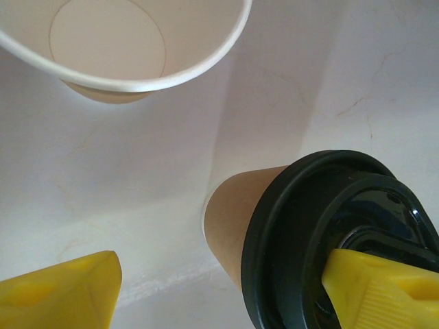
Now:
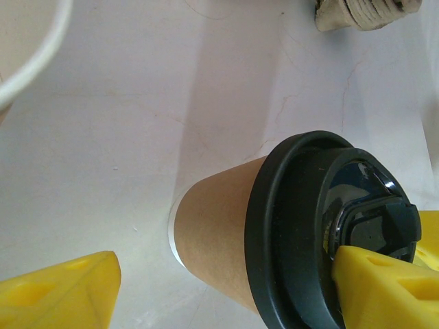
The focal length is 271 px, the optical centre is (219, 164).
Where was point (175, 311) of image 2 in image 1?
hidden
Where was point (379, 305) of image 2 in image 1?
on the gripper
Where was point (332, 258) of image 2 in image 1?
on the gripper
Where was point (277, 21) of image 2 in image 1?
out of view
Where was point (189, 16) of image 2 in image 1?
out of view
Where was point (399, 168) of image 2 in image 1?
out of view
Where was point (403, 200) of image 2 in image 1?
moved
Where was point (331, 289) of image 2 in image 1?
on the gripper
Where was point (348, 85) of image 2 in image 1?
out of view
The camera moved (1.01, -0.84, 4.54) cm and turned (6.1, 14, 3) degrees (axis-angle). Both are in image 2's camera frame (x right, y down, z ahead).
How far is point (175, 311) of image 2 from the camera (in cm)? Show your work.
In image 1: hidden, so can't triangulate
Depth by eye ≈ 14.8 cm
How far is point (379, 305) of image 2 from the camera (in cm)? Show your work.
In image 1: it moves with the camera, so can't triangulate
Depth by eye ≈ 6.7 cm
